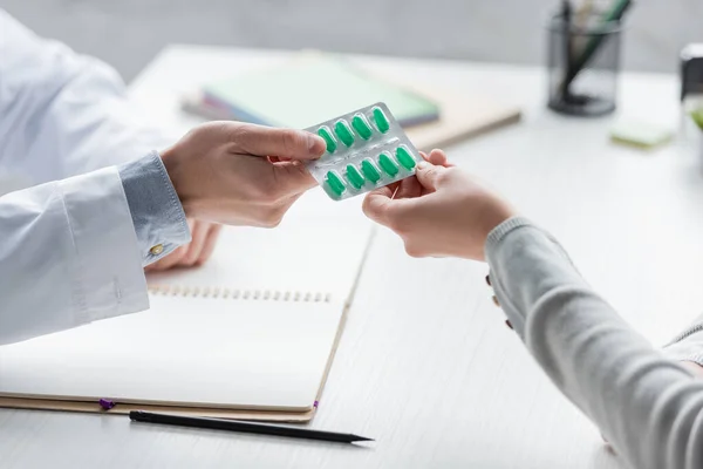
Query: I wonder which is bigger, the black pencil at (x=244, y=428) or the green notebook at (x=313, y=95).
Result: the green notebook
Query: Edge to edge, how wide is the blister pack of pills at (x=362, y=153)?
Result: 0.06 meters
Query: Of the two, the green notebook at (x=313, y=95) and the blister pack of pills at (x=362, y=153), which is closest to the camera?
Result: the blister pack of pills
